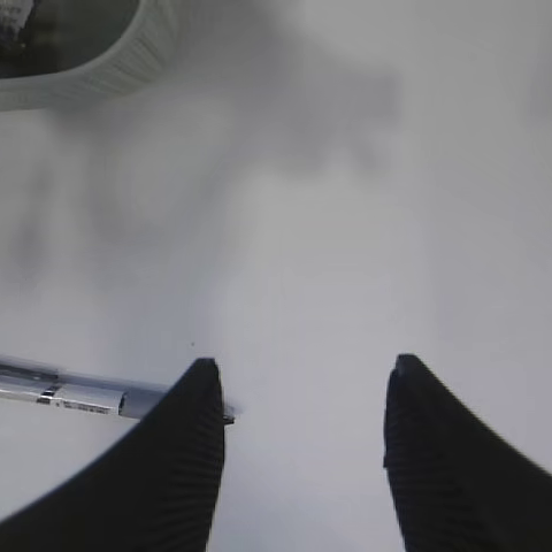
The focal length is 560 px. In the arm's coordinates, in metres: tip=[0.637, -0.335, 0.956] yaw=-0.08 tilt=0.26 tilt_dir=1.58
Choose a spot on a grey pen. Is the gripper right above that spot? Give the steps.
Grey pen: at (54, 390)
Where the gripper would land: (304, 250)
Gap right in the picture ≈ -0.122 m
Gap up in the picture ≈ -0.067 m
Picture right, in the arm's axes = (cos(yaw), sin(yaw)) = (cos(-0.08), sin(-0.08)) = (0.997, -0.080)
Picture up, in the arm's axes = (-sin(yaw), cos(yaw)) = (0.080, 0.997)
Move = gap right × picture right + gap up × picture up = -0.122 × (0.997, -0.080) + (-0.067) × (0.080, 0.997) = (-0.127, -0.057) m
Goal = tip + move = (0.637, -0.335) + (-0.127, -0.057) = (0.510, -0.392) m
Length of the move = √((-0.127)² + (-0.057)²) = 0.139 m
Lined up (within 0.02 m)? 0.139 ≥ 0.02, so no
